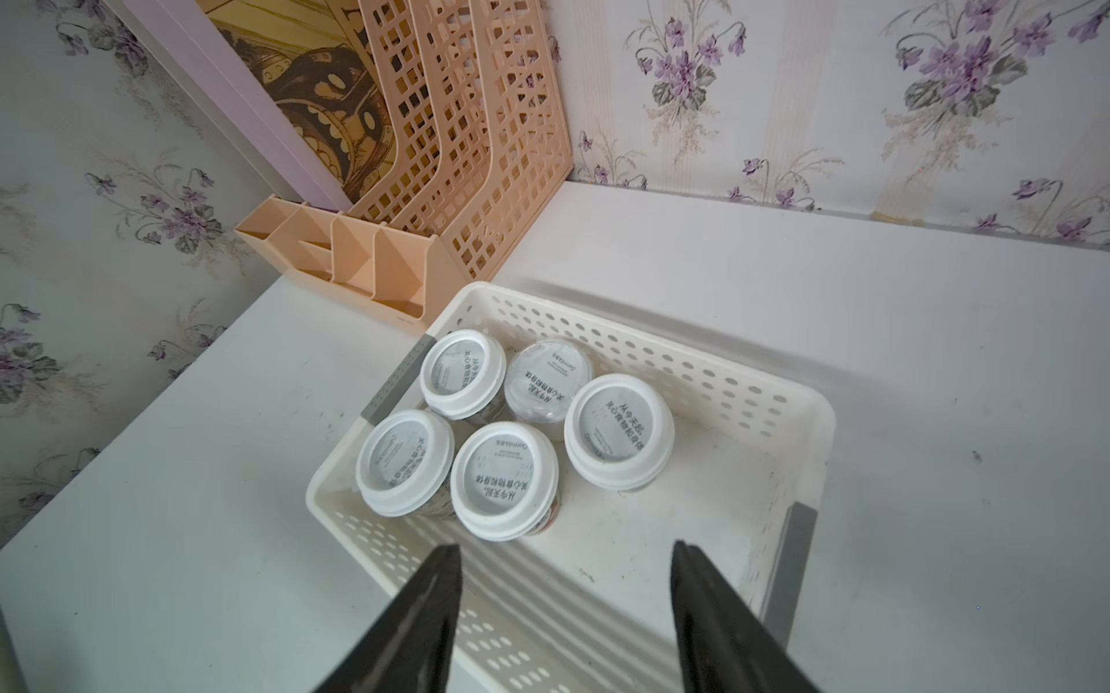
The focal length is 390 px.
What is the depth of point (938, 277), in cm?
34.2
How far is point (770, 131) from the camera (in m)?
0.415
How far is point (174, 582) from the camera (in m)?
0.357
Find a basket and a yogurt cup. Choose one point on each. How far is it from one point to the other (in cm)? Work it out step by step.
Basket: pixel (564, 619), depth ≈ 26.7 cm
Yogurt cup: pixel (618, 429), depth ≈ 25.5 cm
Difference across the image ≈ 12.9 cm
Depth difference = 26.7 − 25.5 = 1.2 cm
Total distance = √(difference across the image² + depth difference²) = √(12.9² + 1.2²) = 13.0 cm
